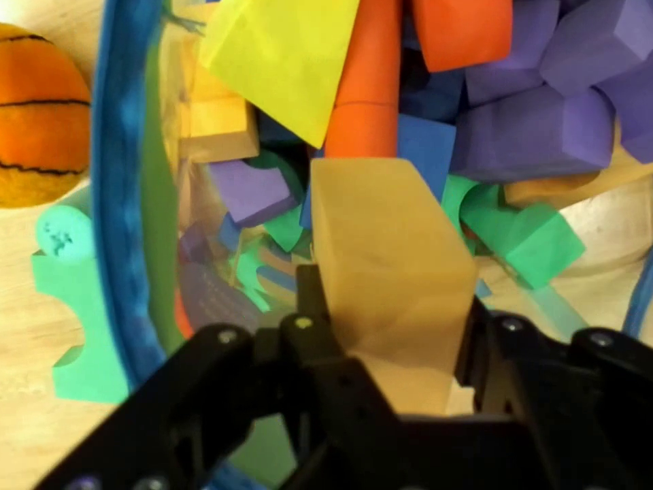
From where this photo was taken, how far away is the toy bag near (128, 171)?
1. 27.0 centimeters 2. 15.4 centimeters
2
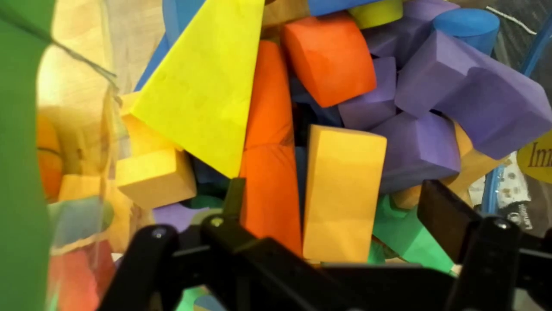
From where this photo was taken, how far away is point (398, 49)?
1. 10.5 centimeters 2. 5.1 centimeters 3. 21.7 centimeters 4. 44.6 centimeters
3
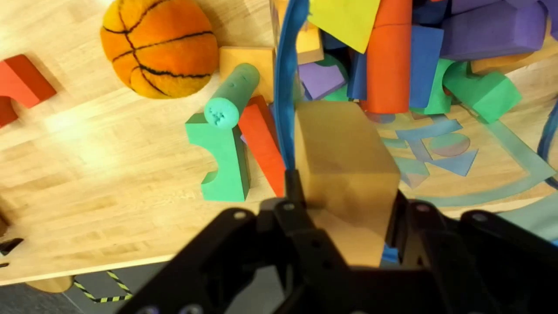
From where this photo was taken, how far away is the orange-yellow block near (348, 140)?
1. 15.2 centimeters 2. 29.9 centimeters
1
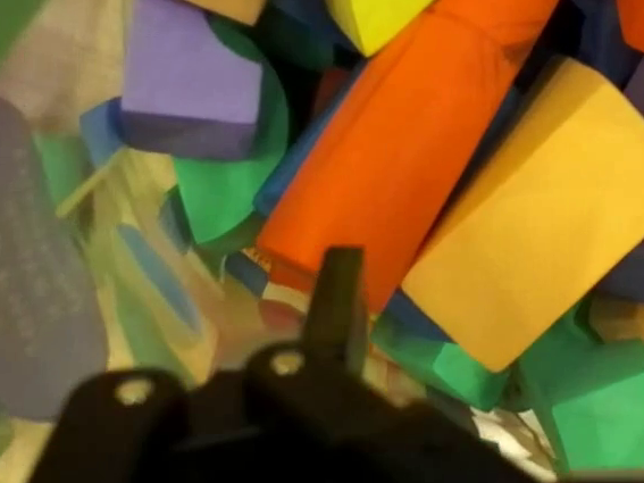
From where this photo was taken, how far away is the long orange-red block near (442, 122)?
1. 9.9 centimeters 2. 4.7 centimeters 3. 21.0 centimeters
3
